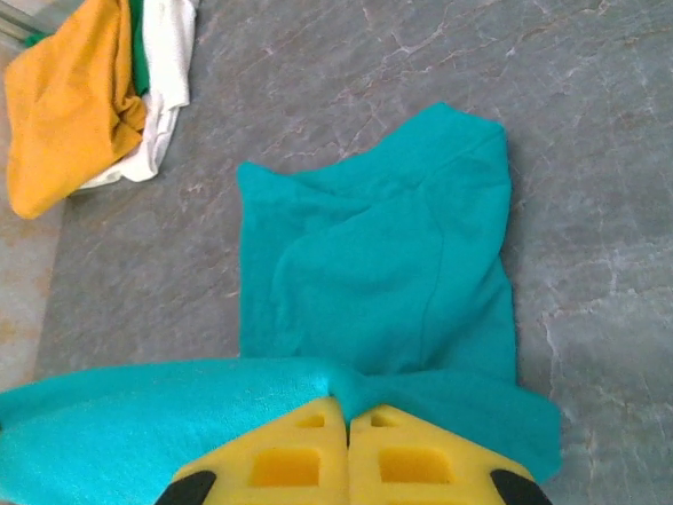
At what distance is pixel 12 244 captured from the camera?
1.990ft

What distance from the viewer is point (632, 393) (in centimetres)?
18.9

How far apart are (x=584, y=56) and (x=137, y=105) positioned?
410 millimetres

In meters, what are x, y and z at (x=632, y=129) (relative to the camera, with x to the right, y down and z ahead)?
(0.141, -0.058, 0.207)

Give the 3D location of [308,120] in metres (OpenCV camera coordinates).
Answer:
(-0.021, -0.101, 0.344)

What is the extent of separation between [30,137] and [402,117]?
0.461 metres

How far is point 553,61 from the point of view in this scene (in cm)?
23.6

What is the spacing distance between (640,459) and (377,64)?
0.273 metres

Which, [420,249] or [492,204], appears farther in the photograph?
[420,249]

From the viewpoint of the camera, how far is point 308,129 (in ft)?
1.122

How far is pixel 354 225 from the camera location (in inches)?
11.21

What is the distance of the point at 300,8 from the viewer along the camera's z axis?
374mm

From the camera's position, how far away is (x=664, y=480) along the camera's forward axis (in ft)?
0.583

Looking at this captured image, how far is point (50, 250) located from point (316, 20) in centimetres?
51.4

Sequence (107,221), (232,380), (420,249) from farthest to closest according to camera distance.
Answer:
1. (107,221)
2. (420,249)
3. (232,380)

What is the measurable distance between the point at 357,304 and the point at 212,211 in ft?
0.617

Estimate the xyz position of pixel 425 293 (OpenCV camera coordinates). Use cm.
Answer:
(4.9, 2.3, 24.6)

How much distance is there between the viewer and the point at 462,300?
0.232 m

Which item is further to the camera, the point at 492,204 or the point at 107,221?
the point at 107,221

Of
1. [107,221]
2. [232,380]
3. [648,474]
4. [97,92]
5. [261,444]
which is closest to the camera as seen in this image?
[261,444]

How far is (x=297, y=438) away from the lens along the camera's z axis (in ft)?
0.239

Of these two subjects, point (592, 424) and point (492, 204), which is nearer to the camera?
point (592, 424)

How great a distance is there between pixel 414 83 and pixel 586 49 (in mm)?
101
